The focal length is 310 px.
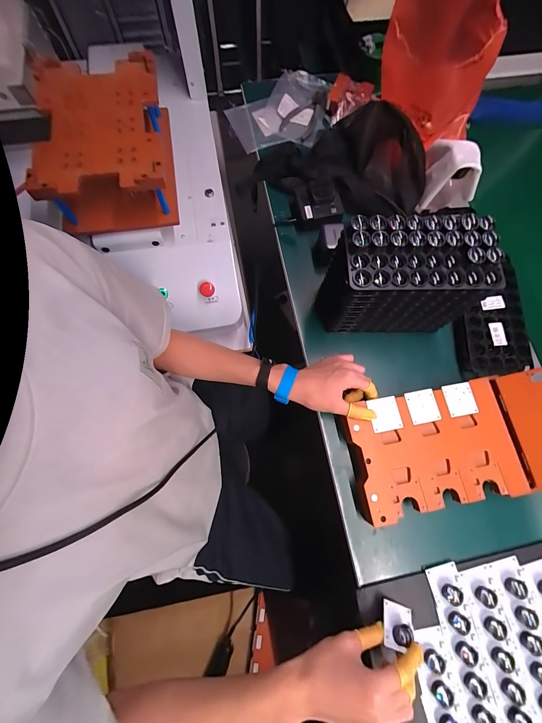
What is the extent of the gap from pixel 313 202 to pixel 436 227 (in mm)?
232

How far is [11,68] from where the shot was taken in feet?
1.475

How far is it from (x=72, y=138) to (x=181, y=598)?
0.933 meters

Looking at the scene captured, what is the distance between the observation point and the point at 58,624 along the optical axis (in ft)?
0.719

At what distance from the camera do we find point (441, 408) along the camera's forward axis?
45.9cm

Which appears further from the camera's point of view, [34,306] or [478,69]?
[478,69]

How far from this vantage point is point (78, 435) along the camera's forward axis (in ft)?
0.772

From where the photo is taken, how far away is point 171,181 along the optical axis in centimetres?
48.5

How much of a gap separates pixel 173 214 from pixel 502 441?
0.634 m

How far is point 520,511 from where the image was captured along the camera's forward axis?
1.481ft

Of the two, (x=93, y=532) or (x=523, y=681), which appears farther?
(x=523, y=681)

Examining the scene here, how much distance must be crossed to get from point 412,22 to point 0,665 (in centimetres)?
95.1

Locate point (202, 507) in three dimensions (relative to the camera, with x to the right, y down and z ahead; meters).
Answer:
(-0.104, 0.220, 0.461)

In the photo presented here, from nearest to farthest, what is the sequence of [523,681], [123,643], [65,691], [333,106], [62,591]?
[62,591]
[65,691]
[523,681]
[333,106]
[123,643]

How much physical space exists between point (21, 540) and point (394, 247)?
1.460ft

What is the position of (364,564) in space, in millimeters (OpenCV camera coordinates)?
(132, 287, 432)

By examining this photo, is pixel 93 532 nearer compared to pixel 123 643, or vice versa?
pixel 93 532

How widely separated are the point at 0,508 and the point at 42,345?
0.357 ft

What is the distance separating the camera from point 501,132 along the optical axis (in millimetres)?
738

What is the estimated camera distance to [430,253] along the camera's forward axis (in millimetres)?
385

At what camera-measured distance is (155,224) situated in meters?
0.515

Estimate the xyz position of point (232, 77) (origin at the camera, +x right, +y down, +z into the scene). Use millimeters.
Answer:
(-182, -1335, 1437)

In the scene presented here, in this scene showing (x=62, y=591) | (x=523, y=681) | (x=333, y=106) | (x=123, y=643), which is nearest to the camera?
(x=62, y=591)
